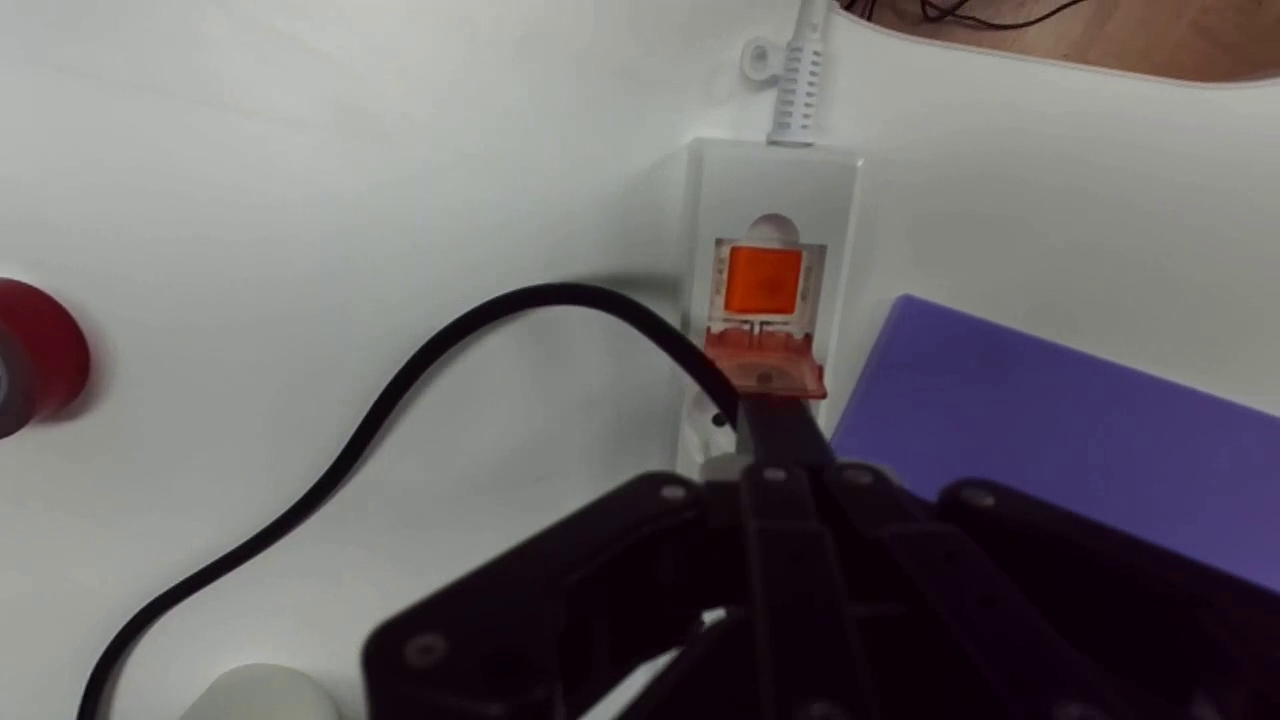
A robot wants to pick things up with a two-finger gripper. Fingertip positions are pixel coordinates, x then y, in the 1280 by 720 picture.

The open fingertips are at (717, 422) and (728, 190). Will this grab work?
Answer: Yes

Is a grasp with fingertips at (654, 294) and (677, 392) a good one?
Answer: Yes

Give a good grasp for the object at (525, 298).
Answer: [[686, 121], [742, 391]]

